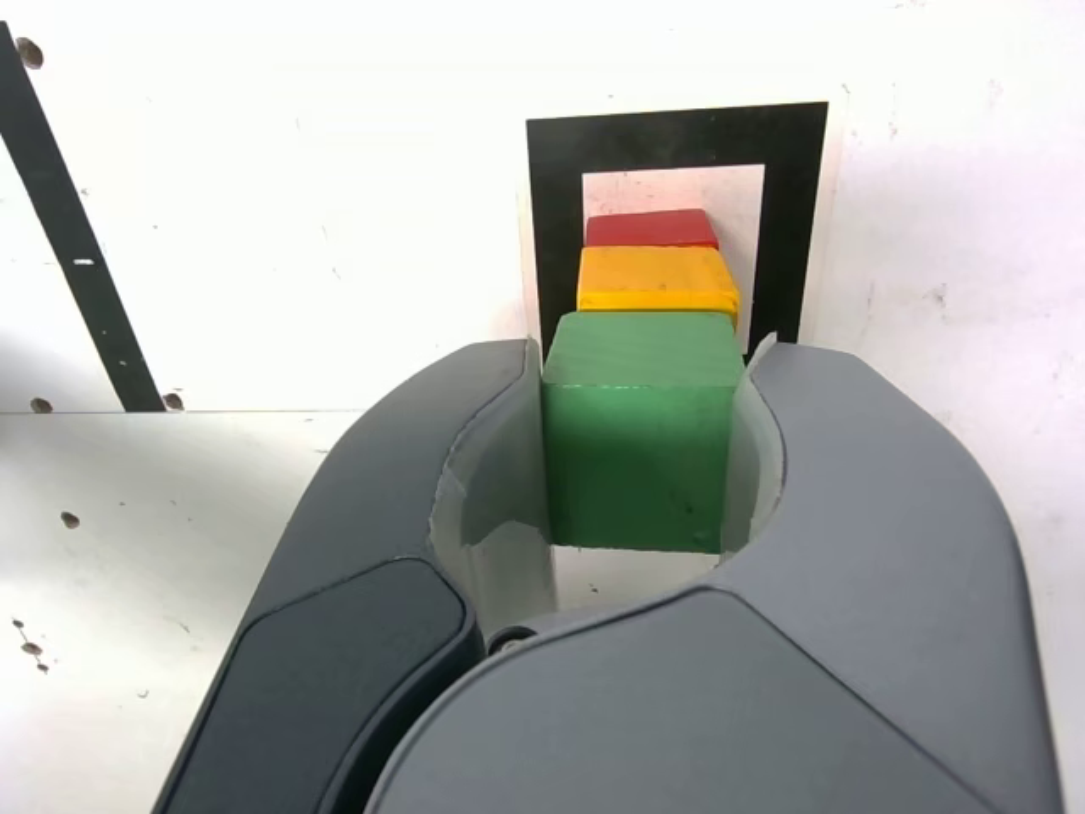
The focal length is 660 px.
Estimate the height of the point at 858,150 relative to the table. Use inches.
0
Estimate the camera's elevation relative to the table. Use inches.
9
